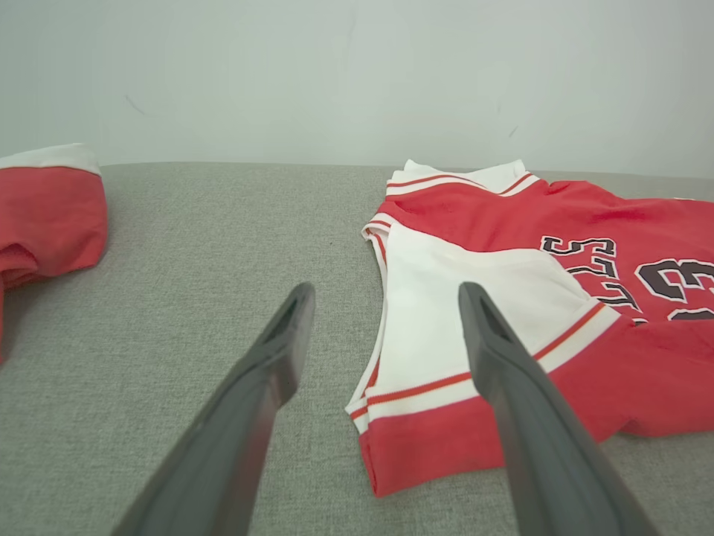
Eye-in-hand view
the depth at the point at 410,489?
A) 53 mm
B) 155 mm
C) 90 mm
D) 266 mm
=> B
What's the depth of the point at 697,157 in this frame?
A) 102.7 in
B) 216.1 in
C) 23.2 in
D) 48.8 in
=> C
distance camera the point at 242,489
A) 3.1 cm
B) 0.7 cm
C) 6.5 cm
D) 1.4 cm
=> C
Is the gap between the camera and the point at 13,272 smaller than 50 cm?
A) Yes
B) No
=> A
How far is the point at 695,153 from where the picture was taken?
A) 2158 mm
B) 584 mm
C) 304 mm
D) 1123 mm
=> B
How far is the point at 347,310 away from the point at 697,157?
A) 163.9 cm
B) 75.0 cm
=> B
